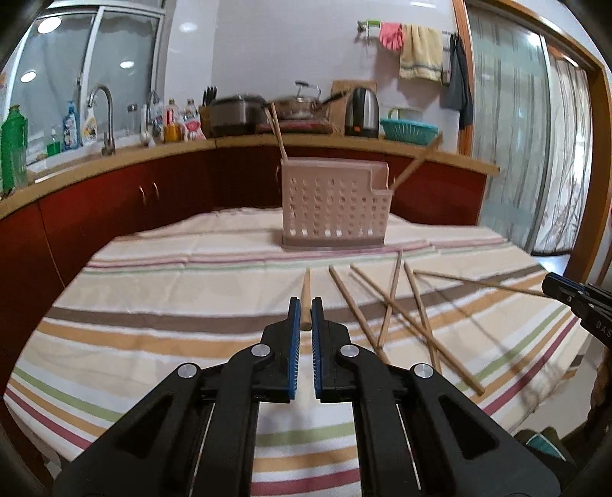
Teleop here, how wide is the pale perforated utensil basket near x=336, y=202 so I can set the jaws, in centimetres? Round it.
Approximately 18 cm.

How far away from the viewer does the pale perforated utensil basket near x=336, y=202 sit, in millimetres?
It's 366 mm away.

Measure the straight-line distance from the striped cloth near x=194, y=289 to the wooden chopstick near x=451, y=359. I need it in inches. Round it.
It comes to 13 in.

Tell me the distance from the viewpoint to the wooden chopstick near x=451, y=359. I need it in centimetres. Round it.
Estimated at 19 cm.

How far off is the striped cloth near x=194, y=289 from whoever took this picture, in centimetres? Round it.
Around 29 cm.

